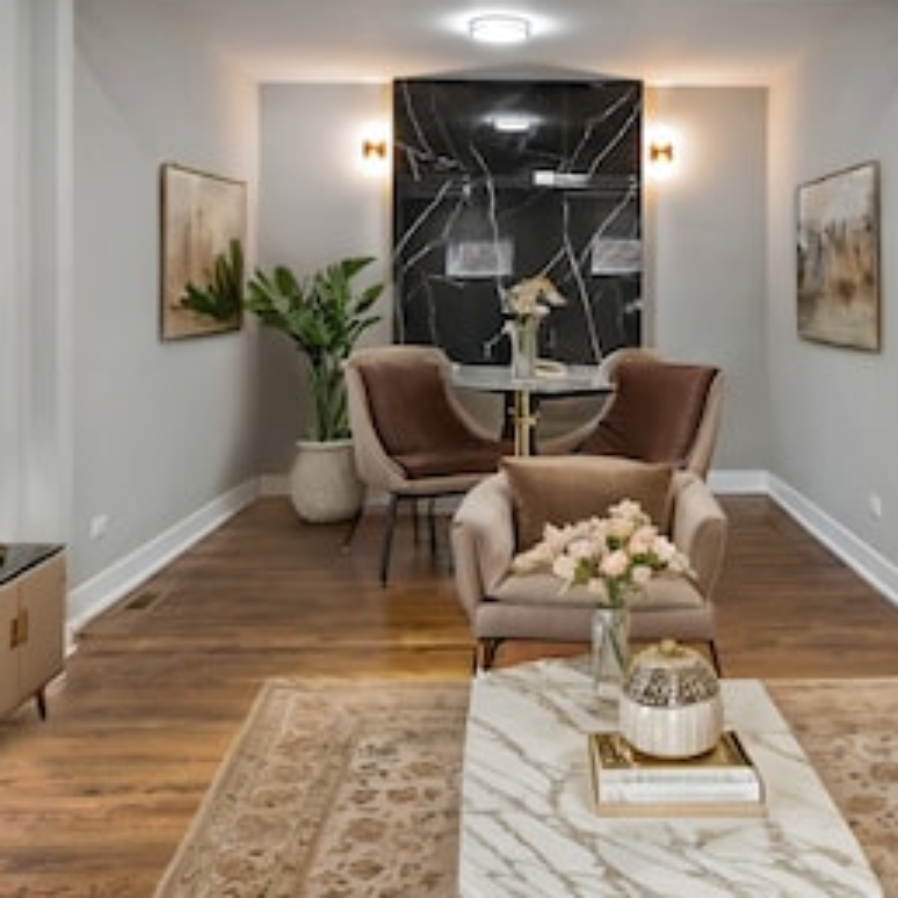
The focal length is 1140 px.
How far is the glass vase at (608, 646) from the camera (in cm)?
258.2
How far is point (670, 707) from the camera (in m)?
2.098
